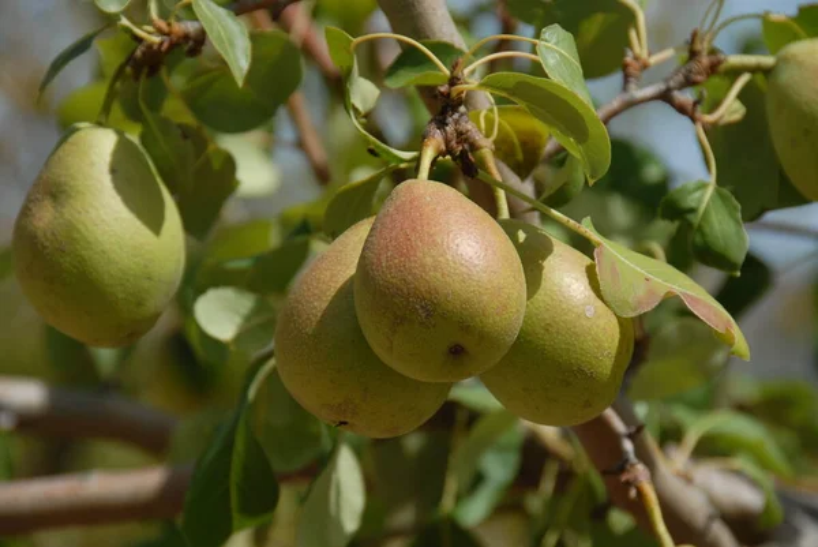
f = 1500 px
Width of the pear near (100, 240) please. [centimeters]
Roughly 6.8 cm.
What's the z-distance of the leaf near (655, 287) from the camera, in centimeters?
It's about 53.6 cm away.
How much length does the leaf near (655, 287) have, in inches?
Approximately 2.9 in.
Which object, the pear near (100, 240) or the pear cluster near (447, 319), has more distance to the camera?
The pear is farther.
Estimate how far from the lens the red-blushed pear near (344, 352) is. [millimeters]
Estimated at 527 mm.
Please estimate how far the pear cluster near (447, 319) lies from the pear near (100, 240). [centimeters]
Looks like 16.9 cm.
